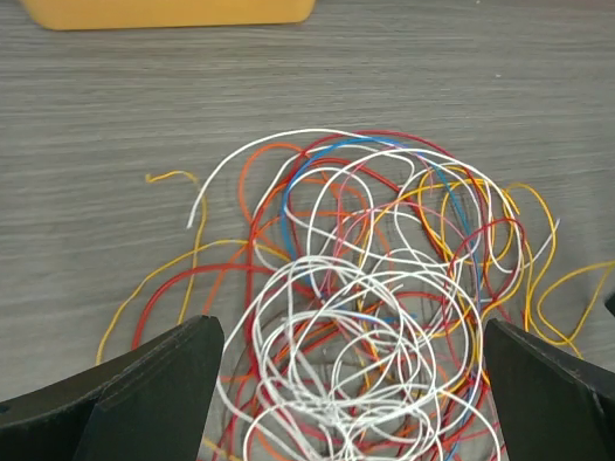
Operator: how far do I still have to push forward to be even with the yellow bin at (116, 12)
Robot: 216 millimetres
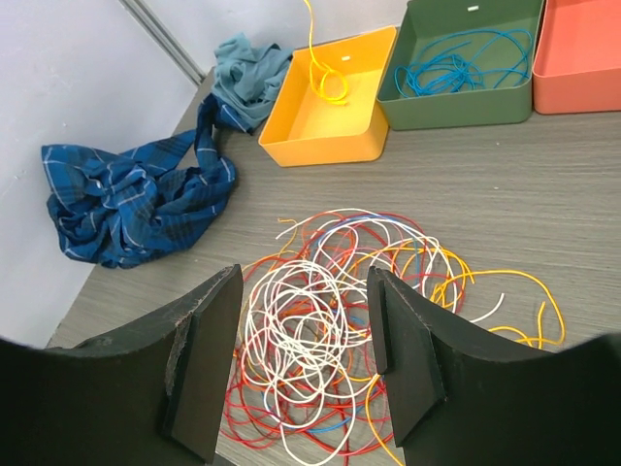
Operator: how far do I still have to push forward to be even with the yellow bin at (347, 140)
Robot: 333 millimetres
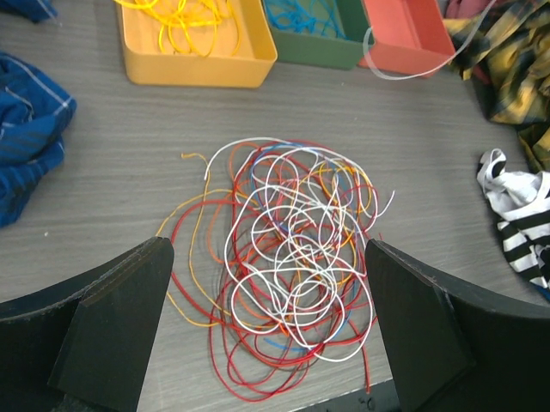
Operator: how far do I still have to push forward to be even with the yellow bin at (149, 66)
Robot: 286 millimetres
